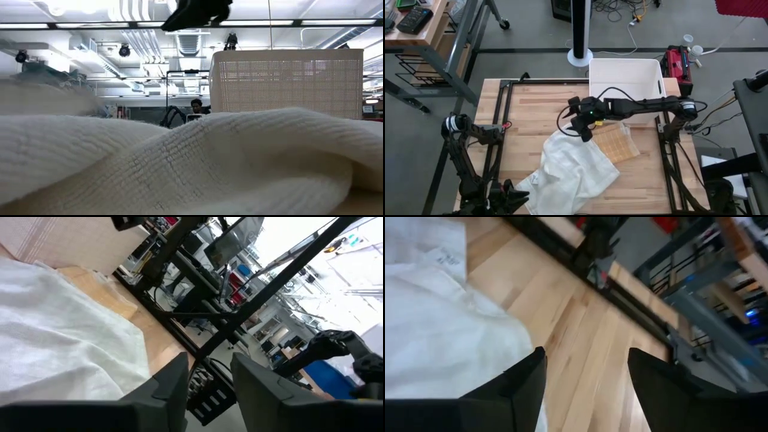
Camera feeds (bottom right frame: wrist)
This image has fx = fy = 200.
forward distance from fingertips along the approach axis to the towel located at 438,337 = 16.1cm.
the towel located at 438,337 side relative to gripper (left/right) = Left.
